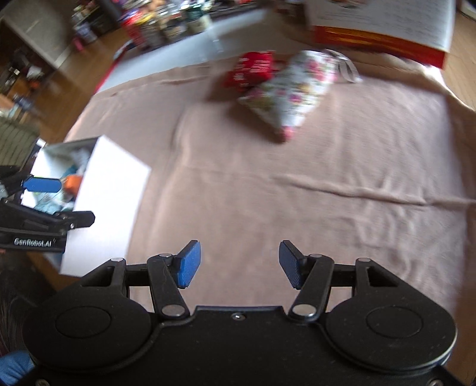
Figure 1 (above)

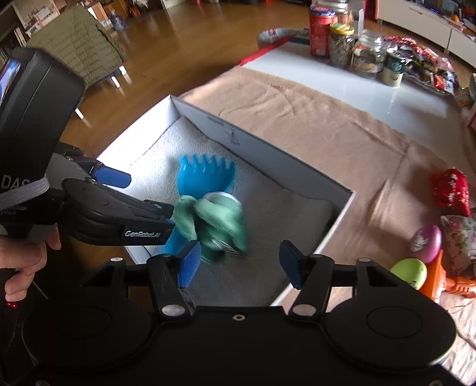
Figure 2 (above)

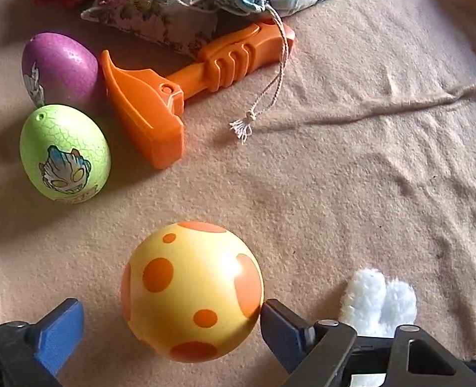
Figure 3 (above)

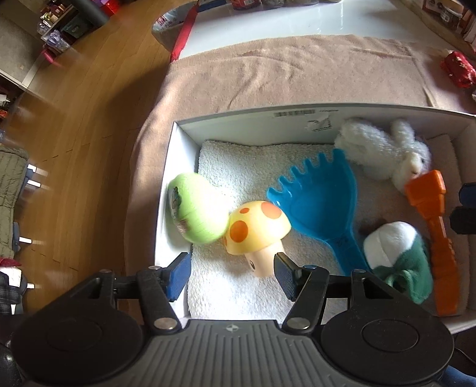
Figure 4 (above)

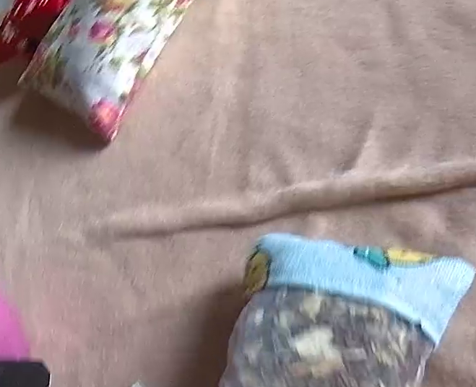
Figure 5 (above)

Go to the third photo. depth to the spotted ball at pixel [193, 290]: 13cm.
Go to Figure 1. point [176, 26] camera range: 47cm.
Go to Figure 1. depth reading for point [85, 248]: 24cm.
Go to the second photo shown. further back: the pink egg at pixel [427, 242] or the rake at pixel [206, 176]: The rake.
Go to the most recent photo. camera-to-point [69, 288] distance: 27cm.
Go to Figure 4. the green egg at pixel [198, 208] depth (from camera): 18cm.
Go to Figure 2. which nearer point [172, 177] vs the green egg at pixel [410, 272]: The green egg at pixel [410, 272].
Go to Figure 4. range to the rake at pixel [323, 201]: 22cm.
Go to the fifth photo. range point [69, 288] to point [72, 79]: 12cm.
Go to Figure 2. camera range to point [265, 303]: 21cm.
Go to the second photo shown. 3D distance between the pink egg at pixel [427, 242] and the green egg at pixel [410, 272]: 5cm.
